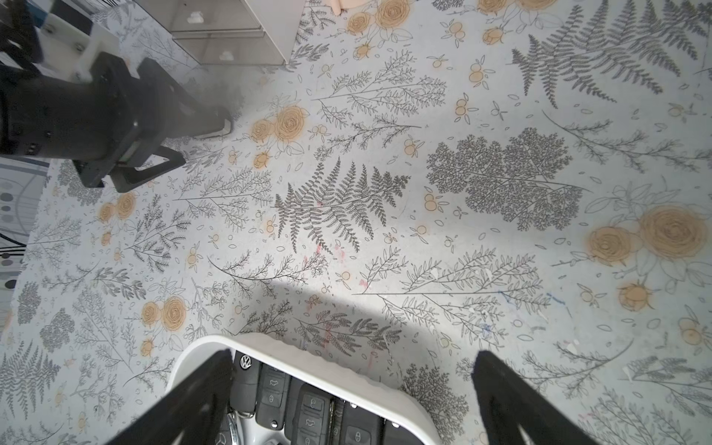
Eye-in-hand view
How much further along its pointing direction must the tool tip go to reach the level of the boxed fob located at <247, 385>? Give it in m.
0.093 m
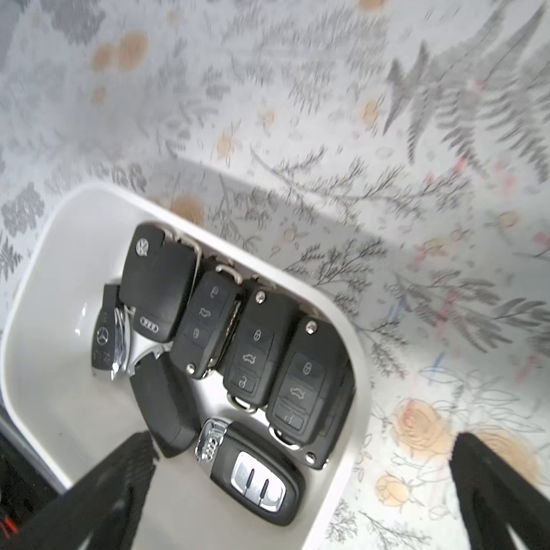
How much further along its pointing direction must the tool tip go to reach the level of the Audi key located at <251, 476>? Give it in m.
0.061 m
